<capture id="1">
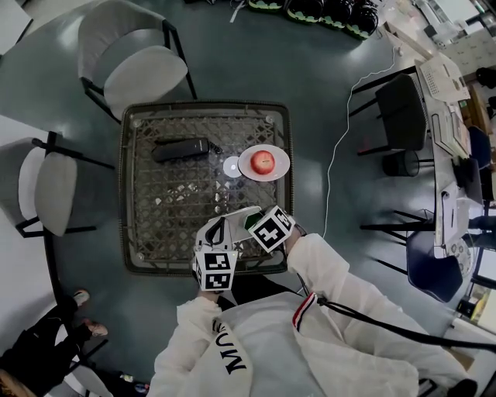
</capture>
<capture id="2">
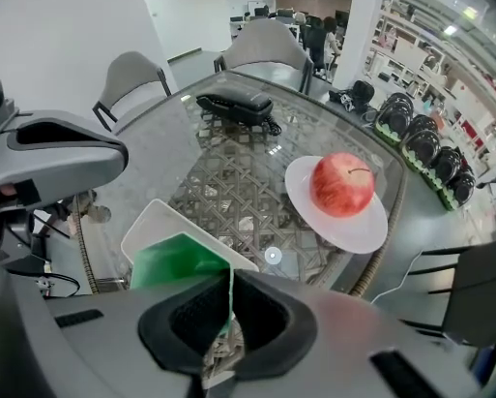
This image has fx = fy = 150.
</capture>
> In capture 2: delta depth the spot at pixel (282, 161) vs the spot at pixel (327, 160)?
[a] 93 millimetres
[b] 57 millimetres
[a] 93 millimetres
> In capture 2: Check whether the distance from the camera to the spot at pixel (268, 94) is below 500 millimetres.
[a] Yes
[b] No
[a] Yes
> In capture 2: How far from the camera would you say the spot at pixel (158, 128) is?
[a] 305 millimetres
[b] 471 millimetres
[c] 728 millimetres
[a] 305 millimetres
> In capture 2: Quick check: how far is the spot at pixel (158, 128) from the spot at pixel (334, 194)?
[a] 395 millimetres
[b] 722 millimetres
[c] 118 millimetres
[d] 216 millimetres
[a] 395 millimetres
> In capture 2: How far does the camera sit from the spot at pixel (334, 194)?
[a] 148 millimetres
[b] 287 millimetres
[a] 148 millimetres
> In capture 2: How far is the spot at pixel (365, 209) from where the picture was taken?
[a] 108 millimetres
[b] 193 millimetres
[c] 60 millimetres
[b] 193 millimetres
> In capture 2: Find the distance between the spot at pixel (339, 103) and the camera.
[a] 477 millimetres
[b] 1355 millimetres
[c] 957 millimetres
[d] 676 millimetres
[b] 1355 millimetres
